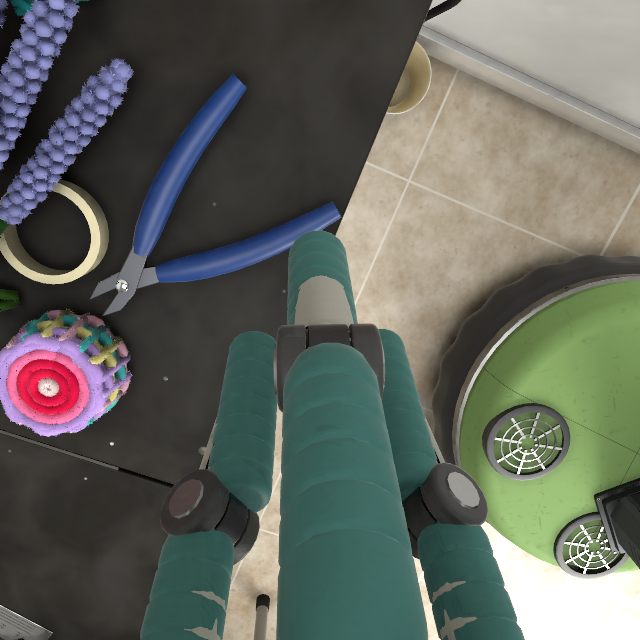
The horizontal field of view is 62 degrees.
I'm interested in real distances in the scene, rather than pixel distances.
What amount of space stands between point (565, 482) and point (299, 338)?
940 millimetres

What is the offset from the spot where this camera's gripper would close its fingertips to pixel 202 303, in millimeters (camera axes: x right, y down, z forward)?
(-57, -15, 127)

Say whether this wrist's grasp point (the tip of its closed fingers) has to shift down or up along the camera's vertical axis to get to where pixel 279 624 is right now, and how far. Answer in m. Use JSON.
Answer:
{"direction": "down", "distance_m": 0.021}

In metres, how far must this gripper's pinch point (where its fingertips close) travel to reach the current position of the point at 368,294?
0.901

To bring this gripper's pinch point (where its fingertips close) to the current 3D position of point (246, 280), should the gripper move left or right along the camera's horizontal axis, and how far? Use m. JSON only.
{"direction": "left", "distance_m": 0.035}

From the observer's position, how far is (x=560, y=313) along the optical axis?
33.00 inches

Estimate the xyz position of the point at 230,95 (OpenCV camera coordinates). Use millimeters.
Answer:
(-38, -95, 224)

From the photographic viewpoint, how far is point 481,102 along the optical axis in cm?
93.0

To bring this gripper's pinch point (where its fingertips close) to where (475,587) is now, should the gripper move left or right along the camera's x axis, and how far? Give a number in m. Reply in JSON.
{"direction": "right", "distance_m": 0.027}

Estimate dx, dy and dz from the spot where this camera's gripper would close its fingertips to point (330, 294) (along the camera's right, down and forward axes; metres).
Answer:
(0.002, -0.011, -0.033)

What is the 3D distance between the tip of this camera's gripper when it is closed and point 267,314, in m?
0.133

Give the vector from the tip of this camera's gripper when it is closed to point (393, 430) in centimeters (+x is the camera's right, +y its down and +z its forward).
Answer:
(1.6, 1.7, -1.6)

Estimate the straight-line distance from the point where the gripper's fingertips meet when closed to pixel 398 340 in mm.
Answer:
23

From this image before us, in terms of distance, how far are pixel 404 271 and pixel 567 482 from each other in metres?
0.459

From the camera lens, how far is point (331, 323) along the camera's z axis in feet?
0.286

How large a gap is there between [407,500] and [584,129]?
102.6 centimetres

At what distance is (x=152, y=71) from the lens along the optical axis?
0.746ft

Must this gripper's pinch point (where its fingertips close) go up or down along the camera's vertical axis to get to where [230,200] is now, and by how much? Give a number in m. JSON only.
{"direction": "up", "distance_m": 0.062}

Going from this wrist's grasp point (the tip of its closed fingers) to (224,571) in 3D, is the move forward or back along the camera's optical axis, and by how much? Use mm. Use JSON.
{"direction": "back", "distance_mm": 34}

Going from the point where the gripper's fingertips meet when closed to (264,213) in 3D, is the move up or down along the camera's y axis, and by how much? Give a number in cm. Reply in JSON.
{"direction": "up", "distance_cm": 5.6}
